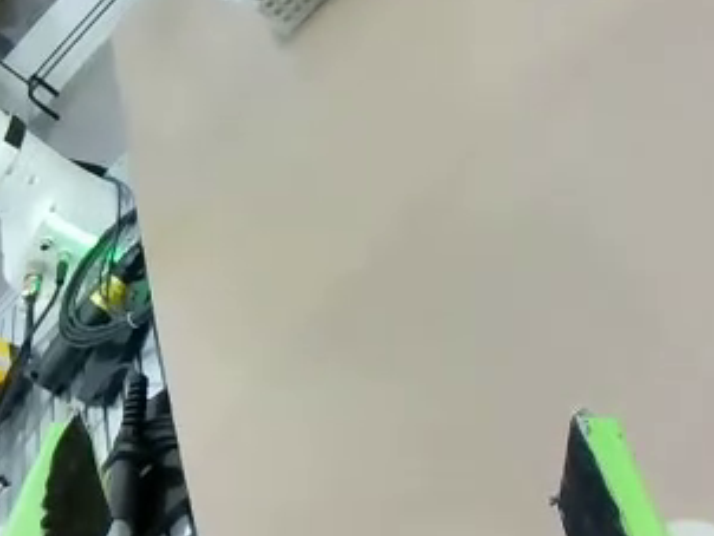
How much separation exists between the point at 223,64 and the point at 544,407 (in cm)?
52.1

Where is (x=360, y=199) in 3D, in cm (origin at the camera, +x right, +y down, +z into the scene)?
(0.2, -4.1, 51.2)

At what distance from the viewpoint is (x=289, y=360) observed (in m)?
0.475

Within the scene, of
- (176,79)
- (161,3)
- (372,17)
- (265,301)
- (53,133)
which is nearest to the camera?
(265,301)

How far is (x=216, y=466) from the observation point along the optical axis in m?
0.469

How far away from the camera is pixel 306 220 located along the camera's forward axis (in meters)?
0.538

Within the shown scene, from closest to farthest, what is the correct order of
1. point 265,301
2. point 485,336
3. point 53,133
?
point 485,336 → point 265,301 → point 53,133

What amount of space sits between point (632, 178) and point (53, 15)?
13.372 ft

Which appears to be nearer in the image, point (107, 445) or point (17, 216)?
point (107, 445)

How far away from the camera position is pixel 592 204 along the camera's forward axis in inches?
15.22

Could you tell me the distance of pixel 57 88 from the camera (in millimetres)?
4137

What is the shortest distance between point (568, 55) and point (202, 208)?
0.306m

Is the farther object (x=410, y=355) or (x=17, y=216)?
(x=17, y=216)

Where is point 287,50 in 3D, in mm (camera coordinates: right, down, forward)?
(-57, -178, 688)

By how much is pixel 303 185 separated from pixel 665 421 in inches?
12.44

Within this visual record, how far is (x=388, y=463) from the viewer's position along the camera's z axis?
0.388m

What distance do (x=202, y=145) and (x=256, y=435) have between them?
0.315 m

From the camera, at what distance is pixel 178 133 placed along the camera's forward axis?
0.745 metres

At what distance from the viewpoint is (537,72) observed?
1.519ft

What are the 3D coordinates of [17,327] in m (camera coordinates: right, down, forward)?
(-0.471, 0.089, 1.133)

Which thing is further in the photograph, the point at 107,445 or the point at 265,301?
the point at 107,445

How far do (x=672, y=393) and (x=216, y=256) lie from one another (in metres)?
0.358

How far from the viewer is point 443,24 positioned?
0.551 meters
